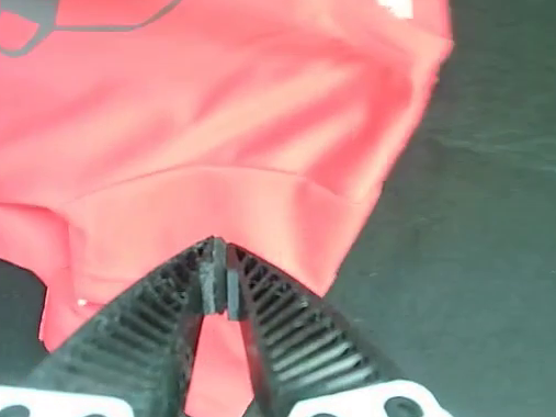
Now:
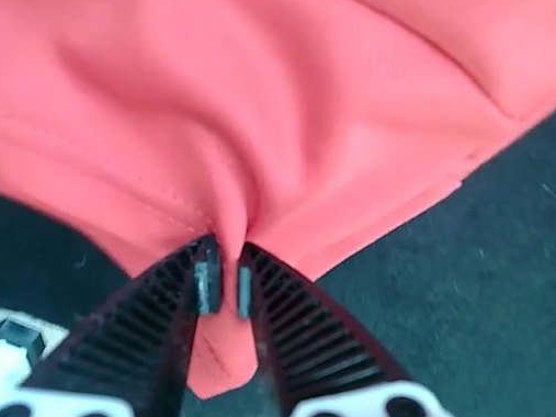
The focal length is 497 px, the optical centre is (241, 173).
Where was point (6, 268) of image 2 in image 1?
hidden
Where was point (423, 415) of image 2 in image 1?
on the gripper
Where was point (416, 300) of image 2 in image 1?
hidden
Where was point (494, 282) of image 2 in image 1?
[390, 332]
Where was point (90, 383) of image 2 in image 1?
on the gripper
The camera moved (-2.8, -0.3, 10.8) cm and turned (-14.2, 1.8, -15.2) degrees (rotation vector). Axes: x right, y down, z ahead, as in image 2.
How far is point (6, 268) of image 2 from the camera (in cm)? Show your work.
Match in image 1: hidden, so can't triangulate
Depth by eye ≈ 17.2 cm
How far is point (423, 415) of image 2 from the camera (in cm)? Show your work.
Match in image 1: it moves with the camera, so can't triangulate
Depth by eye ≈ 7.5 cm
